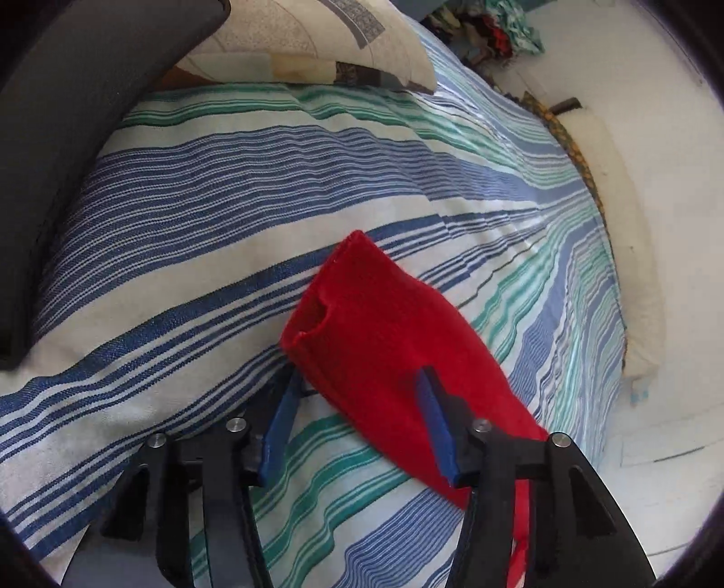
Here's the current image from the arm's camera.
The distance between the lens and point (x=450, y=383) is 0.15 meters.
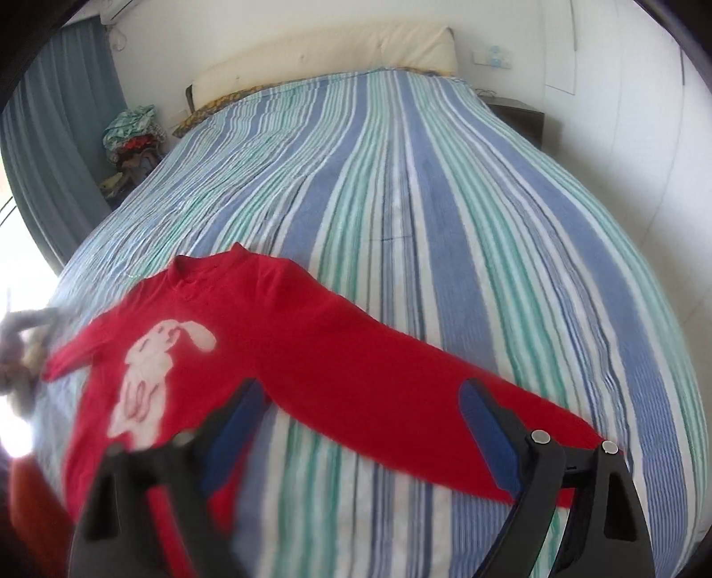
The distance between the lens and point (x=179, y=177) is 0.89 meters.
